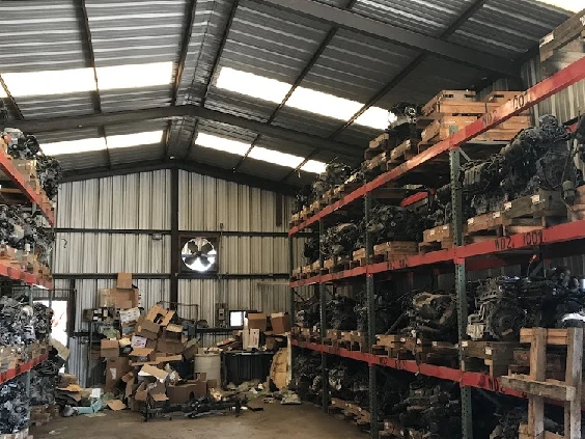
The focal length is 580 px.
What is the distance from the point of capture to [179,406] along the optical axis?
36.3 feet

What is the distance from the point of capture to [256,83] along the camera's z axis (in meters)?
10.8

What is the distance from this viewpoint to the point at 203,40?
31.1 feet

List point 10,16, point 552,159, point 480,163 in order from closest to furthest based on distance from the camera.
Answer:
1. point 552,159
2. point 480,163
3. point 10,16

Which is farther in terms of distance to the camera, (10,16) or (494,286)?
(10,16)

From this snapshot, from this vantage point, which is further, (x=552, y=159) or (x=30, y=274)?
(x=30, y=274)

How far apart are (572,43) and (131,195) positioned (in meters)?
14.0

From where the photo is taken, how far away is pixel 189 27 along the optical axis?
8872mm

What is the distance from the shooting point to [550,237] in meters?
4.57

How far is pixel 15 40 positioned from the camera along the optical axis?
825 centimetres

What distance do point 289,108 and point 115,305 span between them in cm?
748

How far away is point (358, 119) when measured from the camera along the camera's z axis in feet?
37.1

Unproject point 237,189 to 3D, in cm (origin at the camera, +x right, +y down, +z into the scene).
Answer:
(-165, -90, 1745)

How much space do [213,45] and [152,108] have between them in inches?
130

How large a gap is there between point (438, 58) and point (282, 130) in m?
5.04

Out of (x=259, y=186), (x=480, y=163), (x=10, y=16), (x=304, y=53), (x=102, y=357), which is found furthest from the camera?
(x=259, y=186)

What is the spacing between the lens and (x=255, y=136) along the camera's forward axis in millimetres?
13814

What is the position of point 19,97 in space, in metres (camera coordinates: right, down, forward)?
(-4.75, -2.13, 10.41)

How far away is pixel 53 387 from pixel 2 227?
15.2 feet

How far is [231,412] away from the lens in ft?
36.9

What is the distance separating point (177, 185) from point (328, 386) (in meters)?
8.25

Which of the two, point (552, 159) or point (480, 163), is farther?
point (480, 163)

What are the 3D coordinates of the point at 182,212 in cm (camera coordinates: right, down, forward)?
(-316, -21, 1685)
